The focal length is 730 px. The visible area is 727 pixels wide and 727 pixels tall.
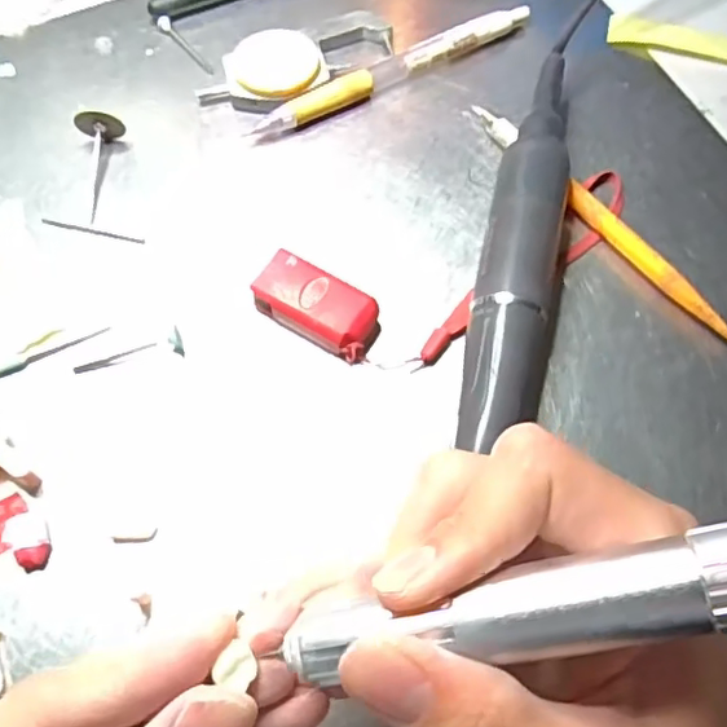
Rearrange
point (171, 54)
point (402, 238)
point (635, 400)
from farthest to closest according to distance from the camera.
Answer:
point (171, 54)
point (402, 238)
point (635, 400)

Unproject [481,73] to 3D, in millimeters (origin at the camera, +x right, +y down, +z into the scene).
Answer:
(54, -132, 329)

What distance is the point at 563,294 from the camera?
0.278m

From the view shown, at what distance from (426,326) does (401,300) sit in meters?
0.015

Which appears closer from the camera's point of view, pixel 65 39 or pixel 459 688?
pixel 459 688

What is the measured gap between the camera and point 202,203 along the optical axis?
29.6cm

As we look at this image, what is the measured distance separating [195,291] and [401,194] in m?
0.093

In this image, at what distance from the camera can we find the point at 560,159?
27.5 centimetres

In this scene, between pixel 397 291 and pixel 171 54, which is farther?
pixel 171 54

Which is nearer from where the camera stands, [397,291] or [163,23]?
[397,291]

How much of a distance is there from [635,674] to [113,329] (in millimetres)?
206

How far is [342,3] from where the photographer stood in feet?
1.144

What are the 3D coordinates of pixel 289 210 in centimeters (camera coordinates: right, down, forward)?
(-3.0, -6.3, 29.6)

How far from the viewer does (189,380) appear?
0.861 feet

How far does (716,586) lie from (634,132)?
0.775ft

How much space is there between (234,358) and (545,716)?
16.4cm

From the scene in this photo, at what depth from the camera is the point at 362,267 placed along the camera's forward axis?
0.283m

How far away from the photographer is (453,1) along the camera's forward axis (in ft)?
1.166

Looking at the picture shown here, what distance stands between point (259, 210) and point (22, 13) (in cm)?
17.5

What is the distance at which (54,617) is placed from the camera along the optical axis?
227 mm

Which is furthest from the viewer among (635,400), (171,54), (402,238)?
(171,54)

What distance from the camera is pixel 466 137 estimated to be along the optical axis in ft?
1.016

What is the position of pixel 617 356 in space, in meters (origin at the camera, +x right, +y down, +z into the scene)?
(0.094, -0.003, 0.268)
